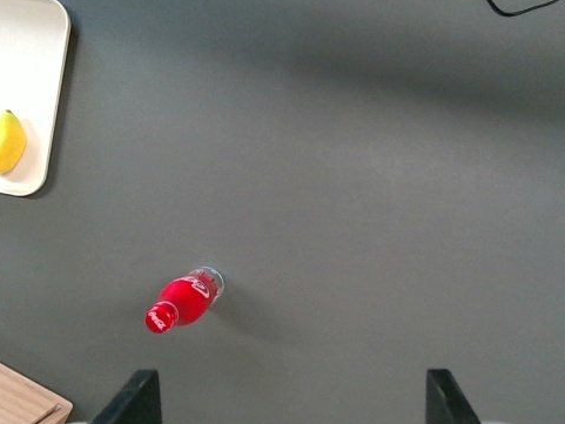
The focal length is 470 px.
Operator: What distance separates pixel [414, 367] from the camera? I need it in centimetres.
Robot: 64.8 cm
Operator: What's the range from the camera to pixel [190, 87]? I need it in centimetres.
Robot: 64.1 cm
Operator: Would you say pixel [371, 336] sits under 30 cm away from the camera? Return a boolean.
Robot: false
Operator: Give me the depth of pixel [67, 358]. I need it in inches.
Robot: 27.4 in
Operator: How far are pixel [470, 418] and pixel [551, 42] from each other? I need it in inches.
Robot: 25.0 in
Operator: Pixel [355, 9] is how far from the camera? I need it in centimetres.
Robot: 61.2 cm
